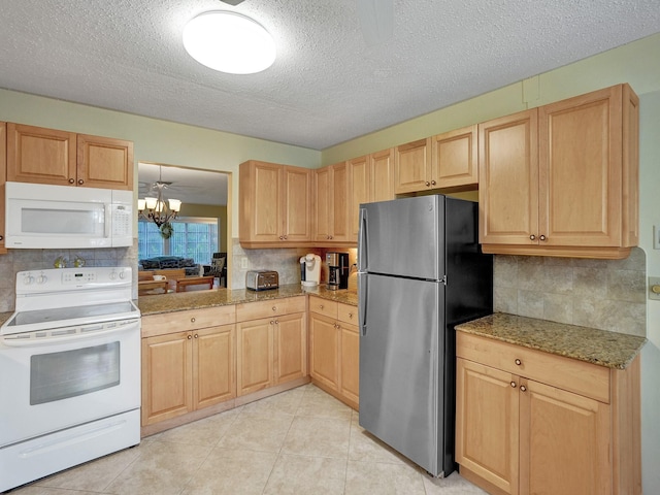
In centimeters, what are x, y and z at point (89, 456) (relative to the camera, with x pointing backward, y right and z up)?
(-210, -150, -130)

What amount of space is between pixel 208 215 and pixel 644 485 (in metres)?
9.88

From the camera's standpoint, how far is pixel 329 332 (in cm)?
298

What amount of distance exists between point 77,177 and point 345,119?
2.09m

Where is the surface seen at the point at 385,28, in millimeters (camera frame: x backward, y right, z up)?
(-1216, 199, 792)

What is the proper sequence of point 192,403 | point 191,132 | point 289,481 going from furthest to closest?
point 191,132 → point 192,403 → point 289,481

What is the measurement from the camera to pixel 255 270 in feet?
11.3

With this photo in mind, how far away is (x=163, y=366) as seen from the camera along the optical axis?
2.45m

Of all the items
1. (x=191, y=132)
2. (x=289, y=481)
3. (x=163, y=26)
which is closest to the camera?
(x=163, y=26)

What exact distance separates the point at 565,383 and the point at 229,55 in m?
2.22

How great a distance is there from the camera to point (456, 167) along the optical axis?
2.26 m

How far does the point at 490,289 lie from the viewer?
2.32m

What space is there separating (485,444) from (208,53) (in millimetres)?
2490

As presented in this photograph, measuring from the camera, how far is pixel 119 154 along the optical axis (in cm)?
248

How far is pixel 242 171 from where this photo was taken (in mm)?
3354

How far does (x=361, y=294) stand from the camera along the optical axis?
2.41 m

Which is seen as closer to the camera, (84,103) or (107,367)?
(107,367)

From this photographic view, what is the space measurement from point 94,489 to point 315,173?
9.78 ft

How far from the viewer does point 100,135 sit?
268 cm

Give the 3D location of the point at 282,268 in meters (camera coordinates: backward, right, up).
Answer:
(-3.72, -0.53, -0.23)

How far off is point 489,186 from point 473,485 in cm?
176

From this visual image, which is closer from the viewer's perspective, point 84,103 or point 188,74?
point 188,74

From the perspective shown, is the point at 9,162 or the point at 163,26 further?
the point at 9,162
